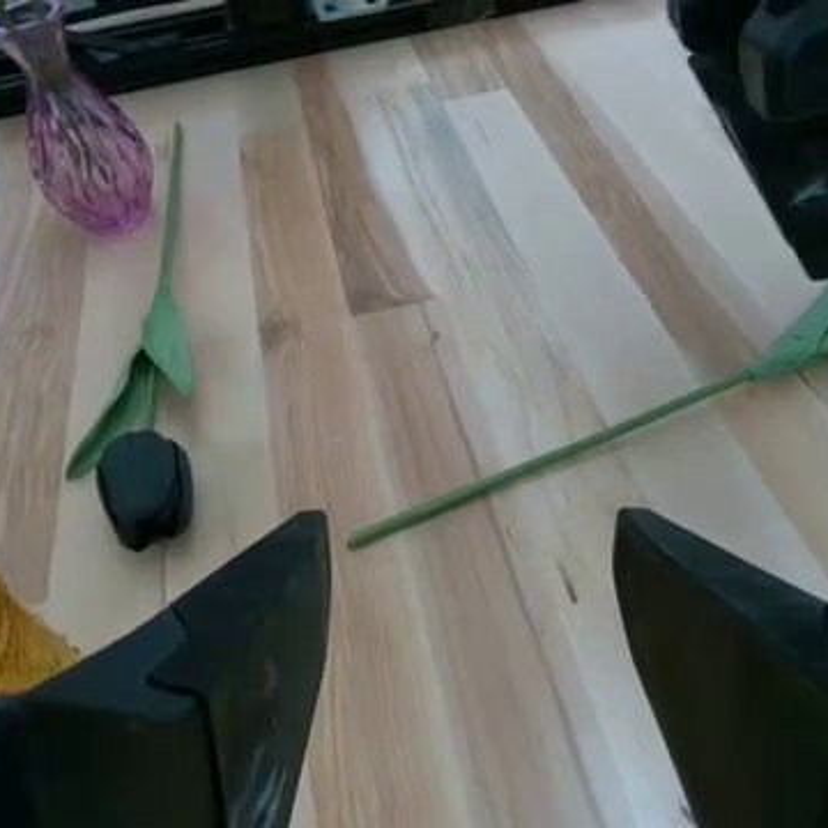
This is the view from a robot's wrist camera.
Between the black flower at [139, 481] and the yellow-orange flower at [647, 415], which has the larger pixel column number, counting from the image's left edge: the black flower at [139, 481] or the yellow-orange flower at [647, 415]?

the yellow-orange flower

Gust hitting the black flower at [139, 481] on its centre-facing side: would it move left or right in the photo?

left

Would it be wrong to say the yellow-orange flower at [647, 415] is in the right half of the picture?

no

